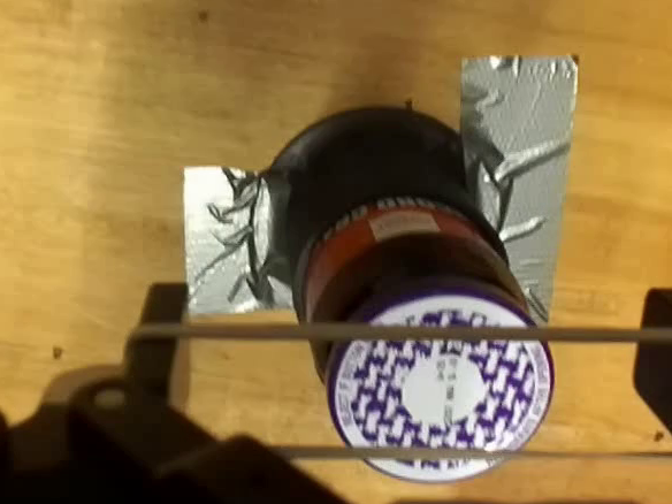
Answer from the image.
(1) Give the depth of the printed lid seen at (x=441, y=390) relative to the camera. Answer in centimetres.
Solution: 24.5 cm
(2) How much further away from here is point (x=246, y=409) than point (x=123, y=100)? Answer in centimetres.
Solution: 5.8 cm
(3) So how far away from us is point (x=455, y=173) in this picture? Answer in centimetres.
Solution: 34.2 cm
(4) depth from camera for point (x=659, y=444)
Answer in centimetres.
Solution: 42.9 cm
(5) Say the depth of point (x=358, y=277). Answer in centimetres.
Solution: 25.4 cm
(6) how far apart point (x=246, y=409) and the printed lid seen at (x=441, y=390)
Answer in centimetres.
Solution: 17.4 cm
